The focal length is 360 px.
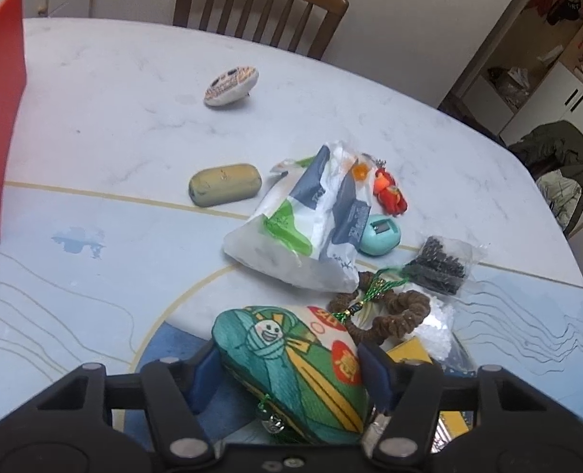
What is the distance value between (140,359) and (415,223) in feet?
0.841

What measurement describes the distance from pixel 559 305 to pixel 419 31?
104.1 centimetres

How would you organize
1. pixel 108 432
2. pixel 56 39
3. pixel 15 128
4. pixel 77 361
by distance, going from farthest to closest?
pixel 56 39 > pixel 15 128 > pixel 77 361 > pixel 108 432

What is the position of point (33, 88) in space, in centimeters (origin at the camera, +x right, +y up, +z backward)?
(-25.4, 15.3, -26.1)

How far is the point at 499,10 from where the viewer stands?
0.902 meters

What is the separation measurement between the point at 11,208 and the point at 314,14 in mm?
966

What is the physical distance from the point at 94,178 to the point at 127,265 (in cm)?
7.8

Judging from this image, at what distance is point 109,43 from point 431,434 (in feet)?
1.519

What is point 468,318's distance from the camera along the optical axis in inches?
10.59

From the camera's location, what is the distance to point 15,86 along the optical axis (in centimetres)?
21.9

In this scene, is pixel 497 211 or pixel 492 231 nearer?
pixel 492 231

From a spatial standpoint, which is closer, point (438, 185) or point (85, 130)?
point (85, 130)

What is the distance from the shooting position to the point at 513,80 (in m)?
2.221

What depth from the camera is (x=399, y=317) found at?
0.185 metres

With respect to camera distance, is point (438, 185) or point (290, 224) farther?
point (438, 185)

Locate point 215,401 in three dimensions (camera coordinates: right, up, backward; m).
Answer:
(-0.040, -0.087, -0.170)

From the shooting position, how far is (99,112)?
267 mm

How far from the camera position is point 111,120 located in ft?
0.876

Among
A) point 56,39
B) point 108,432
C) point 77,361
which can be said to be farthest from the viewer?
point 56,39

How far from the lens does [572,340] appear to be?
0.312 metres

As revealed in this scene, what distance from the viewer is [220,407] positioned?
0.555ft

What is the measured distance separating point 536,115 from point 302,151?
98.03 inches

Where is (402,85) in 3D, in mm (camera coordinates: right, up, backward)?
(407, 567, -1197)
